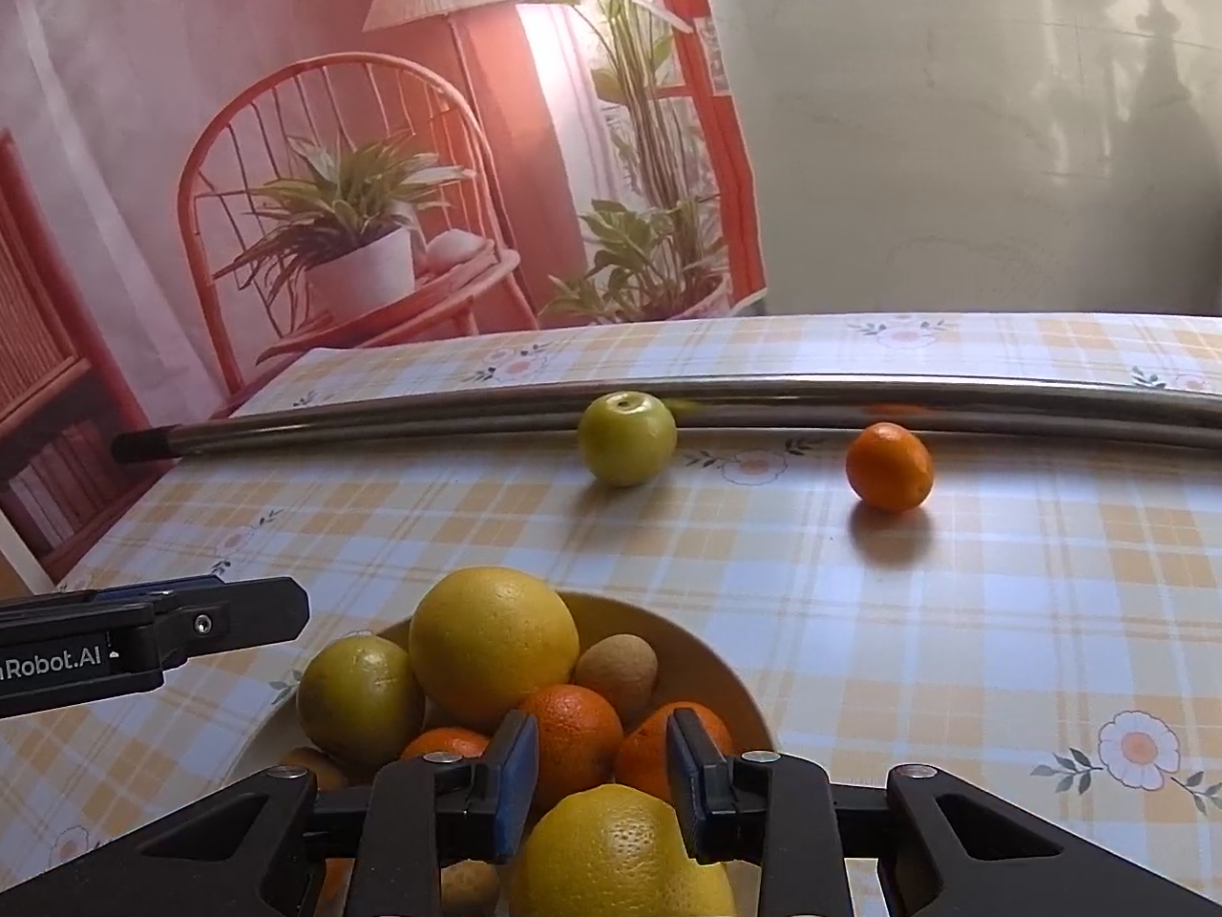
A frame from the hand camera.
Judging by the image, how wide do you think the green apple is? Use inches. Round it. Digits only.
2
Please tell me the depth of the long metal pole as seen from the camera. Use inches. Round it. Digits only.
12
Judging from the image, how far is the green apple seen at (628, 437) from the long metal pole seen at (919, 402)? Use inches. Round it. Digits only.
6
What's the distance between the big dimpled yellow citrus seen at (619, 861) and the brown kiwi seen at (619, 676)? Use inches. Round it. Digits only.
3
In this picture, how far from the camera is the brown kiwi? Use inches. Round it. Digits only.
9
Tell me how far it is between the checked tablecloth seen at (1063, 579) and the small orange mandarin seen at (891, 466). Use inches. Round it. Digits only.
3
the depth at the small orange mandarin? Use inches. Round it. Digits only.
11
